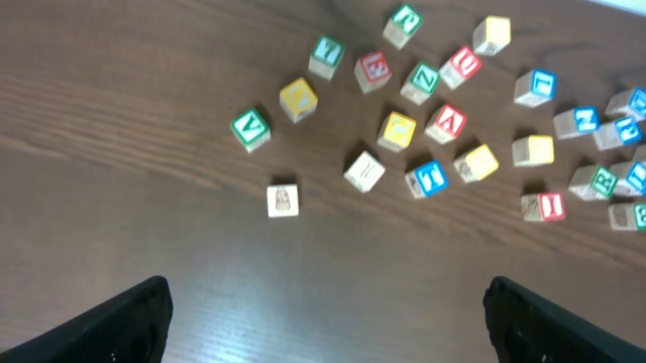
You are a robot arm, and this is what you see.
Prompt: Depth of pixel <366, 26> from the viewer? No need to be exact.
Response: ~0.40 m

Prompt: What's the length of the vector from pixel <97, 166> to pixel <69, 157>? No need to be exact.
Response: ~0.03 m

Prompt: How far into the scene is pixel <299, 210>, counting from the camera? No need to be exact.
Response: ~0.36 m

Prompt: What depth does the camera see pixel <271, 31> at? No need to be exact.
Response: ~0.38 m

Prompt: Distance of pixel <516, 32> relative to pixel <366, 26>? No need to be exact.
Response: ~0.20 m

Prompt: How far is pixel <401, 170> from where the picture was taken? No need to be exact.
Response: ~0.38 m

Prompt: In this picture, how far from the camera is pixel <69, 157>? No need to be exact.
Response: ~0.34 m

